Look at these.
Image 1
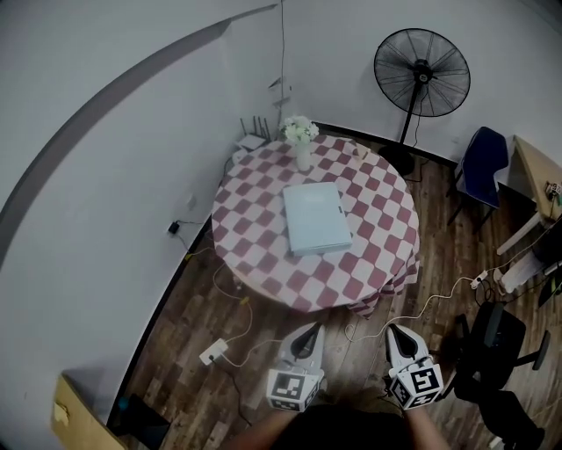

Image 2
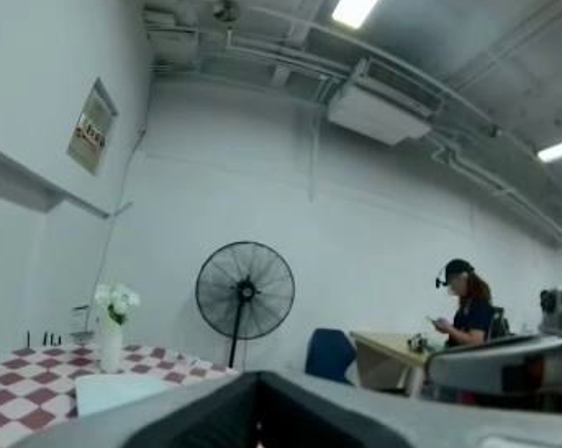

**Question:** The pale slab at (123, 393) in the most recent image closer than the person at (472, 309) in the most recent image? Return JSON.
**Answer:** {"estimate": true}

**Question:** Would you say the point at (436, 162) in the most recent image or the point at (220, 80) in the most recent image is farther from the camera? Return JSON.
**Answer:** {"estimate": "point at (436, 162) in the most recent image"}

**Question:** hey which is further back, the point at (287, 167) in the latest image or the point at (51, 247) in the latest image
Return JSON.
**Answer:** {"estimate": "point at (287, 167) in the latest image"}

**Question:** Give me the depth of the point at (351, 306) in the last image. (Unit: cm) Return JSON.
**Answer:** {"estimate_cm": 234}

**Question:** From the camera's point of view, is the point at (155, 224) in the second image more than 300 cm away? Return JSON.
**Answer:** {"estimate": false}

